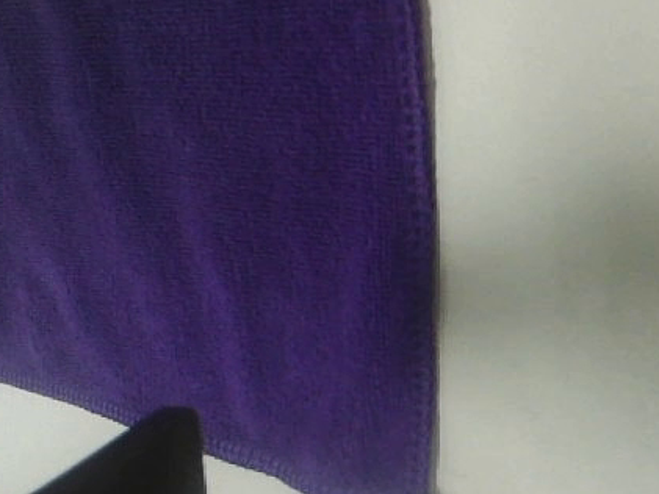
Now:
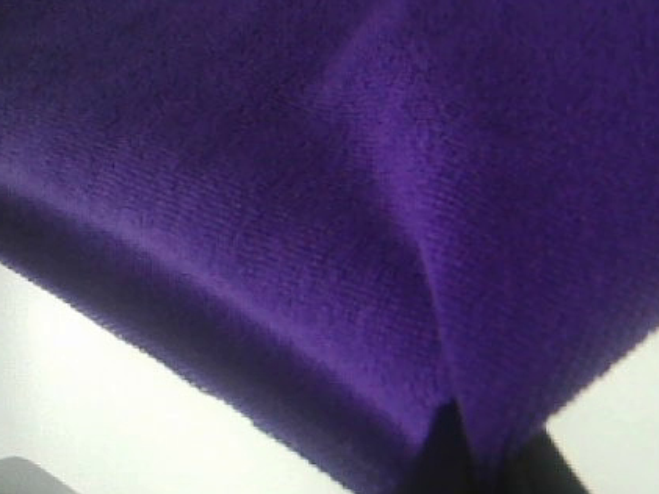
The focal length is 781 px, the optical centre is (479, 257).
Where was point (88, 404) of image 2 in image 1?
out of view
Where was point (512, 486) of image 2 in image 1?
on the gripper
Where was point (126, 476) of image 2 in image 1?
out of view
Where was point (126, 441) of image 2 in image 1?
out of view
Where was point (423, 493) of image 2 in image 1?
on the gripper
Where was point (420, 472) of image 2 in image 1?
on the gripper
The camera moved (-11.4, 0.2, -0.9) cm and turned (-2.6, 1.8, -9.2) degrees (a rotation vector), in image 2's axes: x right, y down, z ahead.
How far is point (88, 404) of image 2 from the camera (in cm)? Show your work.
In image 1: out of view, so can't triangulate
Depth by eye: about 33.1 cm
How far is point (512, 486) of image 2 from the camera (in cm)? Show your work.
In image 1: it moves with the camera, so can't triangulate
Depth by eye: about 9.1 cm
